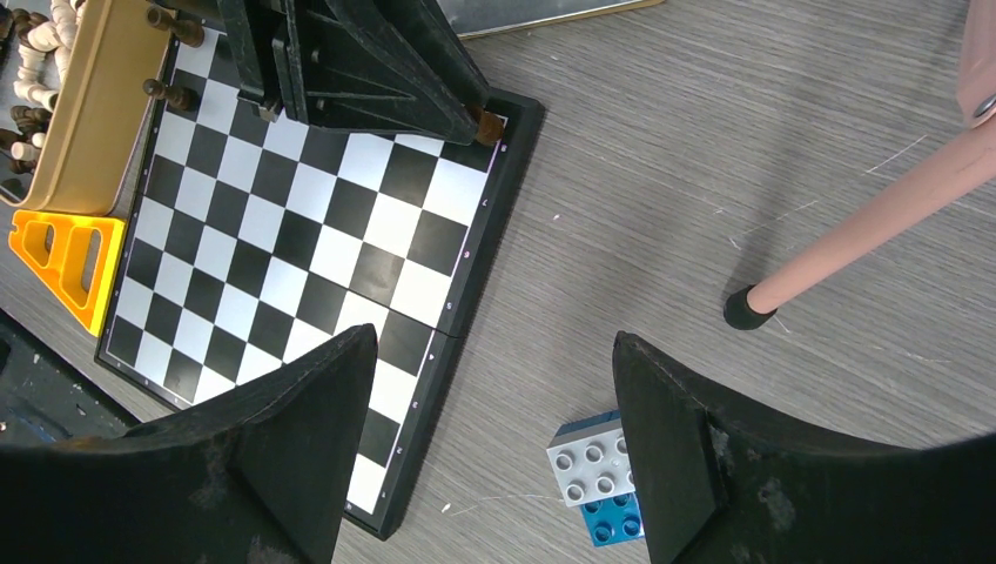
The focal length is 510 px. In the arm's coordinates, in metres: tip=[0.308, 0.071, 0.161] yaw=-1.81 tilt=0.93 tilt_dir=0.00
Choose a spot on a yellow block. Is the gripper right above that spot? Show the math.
Yellow block: at (56, 263)
Going straight down, the gripper lands at: (575, 314)
Error right in the picture: about -0.422 m
Error up in the picture: about 0.034 m
Picture right, in the arm's axes = (cos(yaw), sin(yaw)) = (cos(-1.81), sin(-1.81)) = (-0.237, -0.972)
Picture up, in the arm's axes = (-sin(yaw), cos(yaw)) = (0.972, -0.237)
Move = error right * picture right + error up * picture up = -0.422 * (-0.237, -0.972) + 0.034 * (0.972, -0.237) = (0.133, 0.402) m
Goal = tip + move = (0.308, 0.071) + (0.133, 0.402) = (0.441, 0.473) m
Length of the move = sqrt(0.133^2 + 0.402^2) = 0.423 m
Lined up (within 0.02 m)? 0.423 >= 0.02, so no
